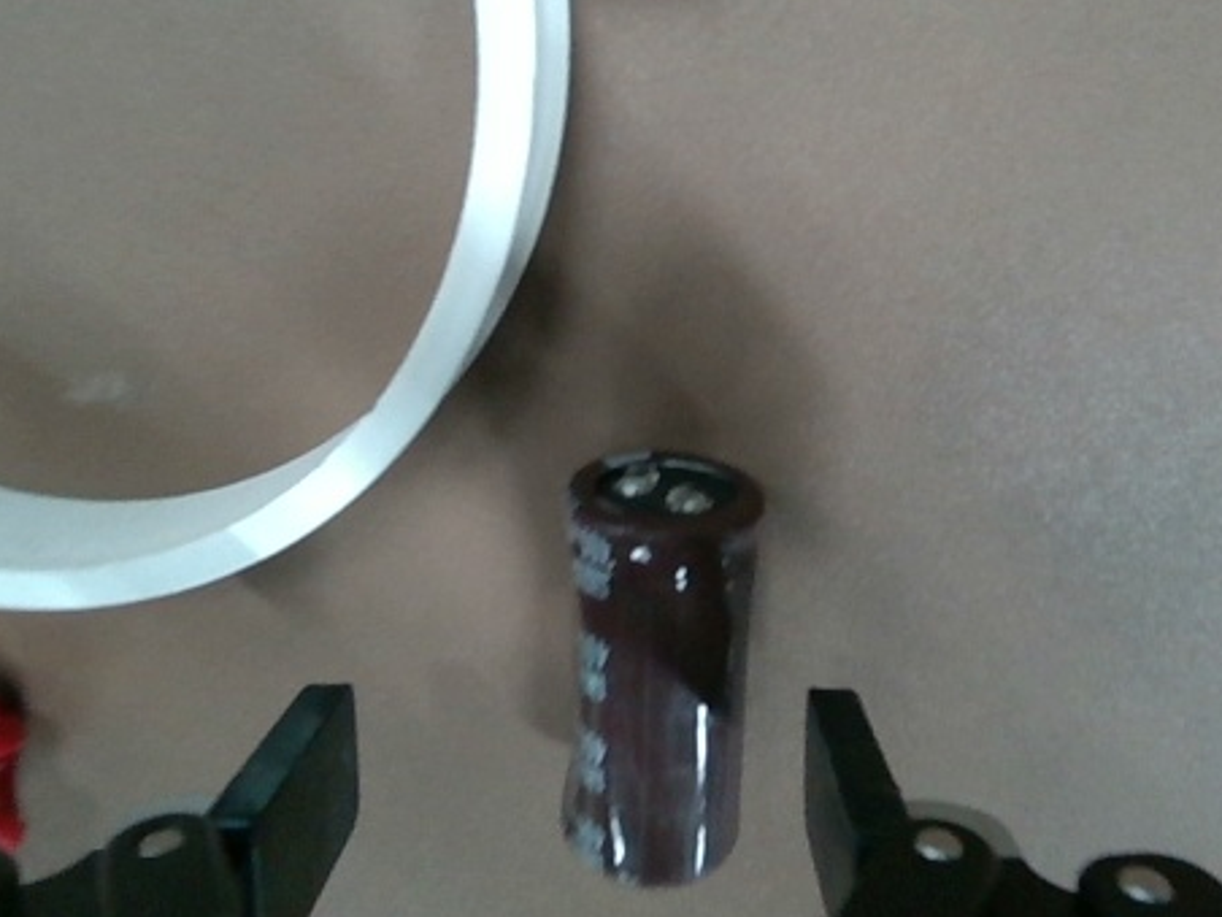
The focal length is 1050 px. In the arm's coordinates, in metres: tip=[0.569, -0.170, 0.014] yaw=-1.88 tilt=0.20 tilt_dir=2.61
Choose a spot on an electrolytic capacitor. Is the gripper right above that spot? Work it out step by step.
Electrolytic capacitor: at (661, 664)
Where the gripper would land: (578, 767)
Error right in the image ~ 0.014 m
Error up in the image ~ 0.024 m
Image right, in the arm's axes = (cos(yaw), sin(yaw)) = (cos(-1.88), sin(-1.88)) = (-0.304, -0.953)
Image up, in the arm's axes = (-sin(yaw), cos(yaw)) = (0.953, -0.304)
Move = error right * image right + error up * image up = 0.014 * (-0.304, -0.953) + 0.024 * (0.953, -0.304) = (0.019, -0.021) m
Goal = tip + move = (0.569, -0.170) + (0.019, -0.021) = (0.588, -0.191) m
Length of the move = sqrt(0.019**2 + (-0.021)**2) = 0.028 m
Lined up (within 0.02 m)? 0.028 >= 0.02, so no
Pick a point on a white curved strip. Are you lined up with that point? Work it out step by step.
White curved strip: at (450, 309)
Where the gripper would land: (578, 767)
Error right in the image ~ -0.013 m
Error up in the image ~ 0.074 m
Image right, in the arm's axes = (cos(yaw), sin(yaw)) = (cos(-1.88), sin(-1.88)) = (-0.304, -0.953)
Image up, in the arm's axes = (-sin(yaw), cos(yaw)) = (0.953, -0.304)
Move = error right * image right + error up * image up = -0.013 * (-0.304, -0.953) + 0.074 * (0.953, -0.304) = (0.074, -0.010) m
Goal = tip + move = (0.569, -0.170) + (0.074, -0.010) = (0.643, -0.180) m
Length of the move = sqrt(0.074**2 + (-0.010)**2) = 0.075 m
Lined up (within 0.02 m)? 0.075 >= 0.02, so no
